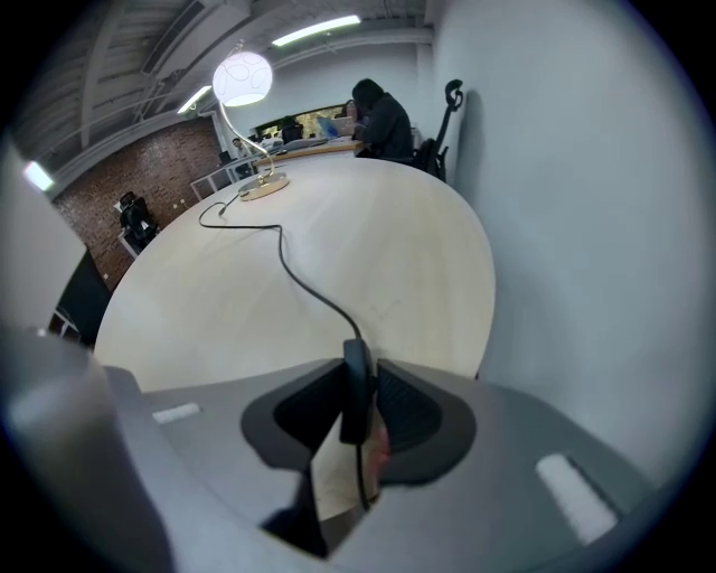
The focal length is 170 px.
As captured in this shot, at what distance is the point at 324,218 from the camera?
0.25 metres

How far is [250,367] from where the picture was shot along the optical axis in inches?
4.35

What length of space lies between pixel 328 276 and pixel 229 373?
0.12 metres

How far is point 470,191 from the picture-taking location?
0.86 m

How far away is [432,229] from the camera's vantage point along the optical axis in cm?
20.7

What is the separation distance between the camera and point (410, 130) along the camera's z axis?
93.1 cm

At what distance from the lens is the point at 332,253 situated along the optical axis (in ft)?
0.62

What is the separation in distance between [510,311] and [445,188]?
476 mm

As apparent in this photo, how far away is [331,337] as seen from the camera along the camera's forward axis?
0.409 ft

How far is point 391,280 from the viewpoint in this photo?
0.515 ft

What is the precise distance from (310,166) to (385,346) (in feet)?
2.22

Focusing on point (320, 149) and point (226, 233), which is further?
point (320, 149)

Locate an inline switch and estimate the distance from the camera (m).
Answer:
(355, 402), 0.088 m

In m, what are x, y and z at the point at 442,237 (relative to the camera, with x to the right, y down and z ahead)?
(0.100, -0.054, 0.195)

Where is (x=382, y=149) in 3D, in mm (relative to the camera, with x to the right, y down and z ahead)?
(139, -884, 962)

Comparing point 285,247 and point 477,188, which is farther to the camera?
point 477,188

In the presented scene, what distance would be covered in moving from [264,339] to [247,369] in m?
0.03

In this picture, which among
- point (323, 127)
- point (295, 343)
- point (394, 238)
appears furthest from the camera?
point (323, 127)
